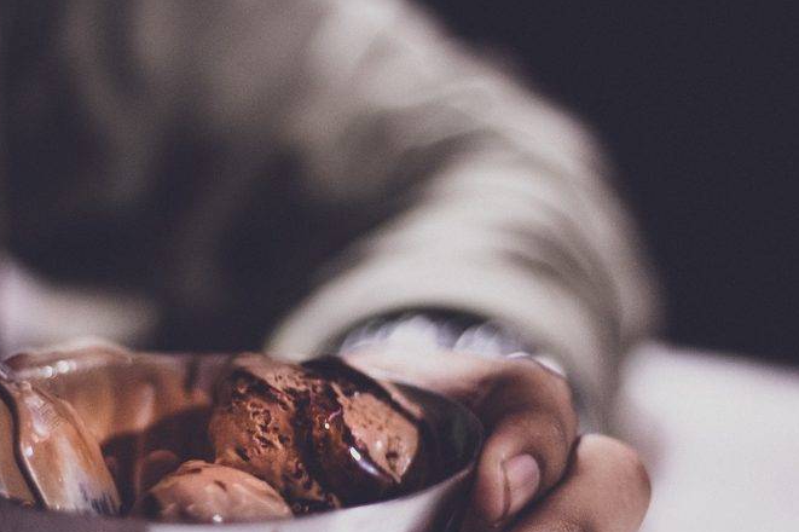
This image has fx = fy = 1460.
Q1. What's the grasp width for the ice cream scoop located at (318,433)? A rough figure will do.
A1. Best guess: 4 cm.

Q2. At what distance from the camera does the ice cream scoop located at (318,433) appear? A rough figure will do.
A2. Looks like 29 cm.

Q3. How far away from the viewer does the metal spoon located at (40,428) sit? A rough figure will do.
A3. Somewhere near 27 cm.

